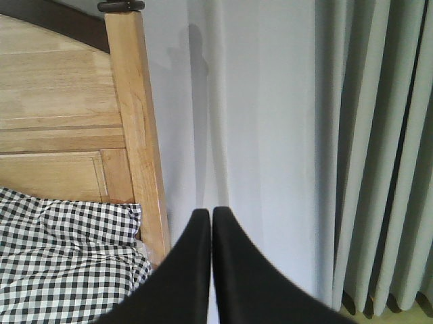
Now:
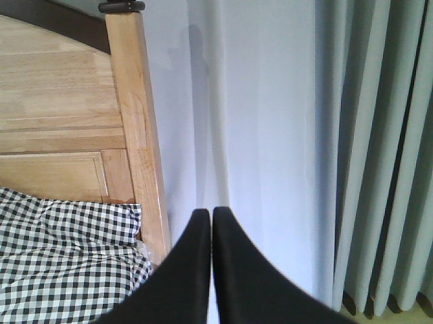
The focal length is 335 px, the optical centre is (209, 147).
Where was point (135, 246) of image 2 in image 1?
[135, 246]
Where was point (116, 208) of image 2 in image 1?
[116, 208]
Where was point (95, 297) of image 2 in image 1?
[94, 297]
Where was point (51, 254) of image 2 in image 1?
[50, 254]
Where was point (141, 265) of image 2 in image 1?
[140, 265]
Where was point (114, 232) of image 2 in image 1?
[113, 232]
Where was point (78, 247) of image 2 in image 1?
[77, 247]
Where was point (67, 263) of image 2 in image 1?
[67, 263]
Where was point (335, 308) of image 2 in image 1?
[334, 307]
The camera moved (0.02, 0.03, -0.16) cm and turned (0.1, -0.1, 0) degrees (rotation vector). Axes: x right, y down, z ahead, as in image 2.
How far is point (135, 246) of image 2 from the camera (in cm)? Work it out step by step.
Match in image 1: (135, 246)
Lens distortion: small
Without the rotation = (135, 246) rotated by (-0.1, 0.1, 0) degrees = (136, 247)
Parallax in x = 136 - 135 = 1 px, too small to triangulate
Depth ≈ 79.0 cm
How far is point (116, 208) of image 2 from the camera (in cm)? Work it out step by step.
Match in image 1: (116, 208)
Lens distortion: small
Without the rotation = (116, 208) rotated by (-0.1, 0.1, 0) degrees = (117, 209)
Parallax in x = 117 - 116 = 1 px, too small to triangulate
Depth ≈ 79.5 cm
